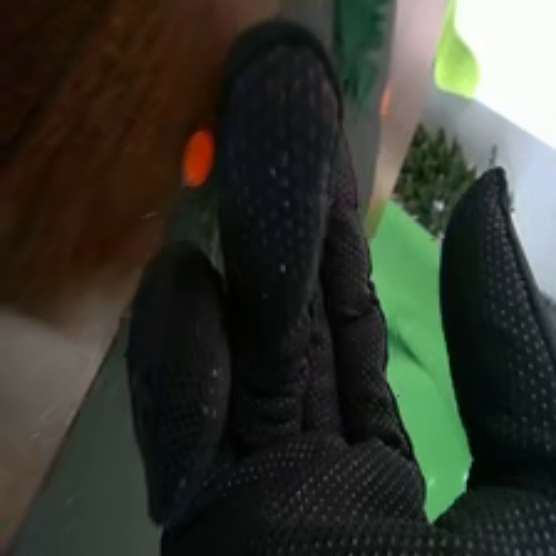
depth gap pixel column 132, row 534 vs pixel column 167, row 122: 5.3 centimeters
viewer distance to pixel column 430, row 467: 117.3 centimeters
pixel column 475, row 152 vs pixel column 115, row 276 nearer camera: Pixel column 115, row 276
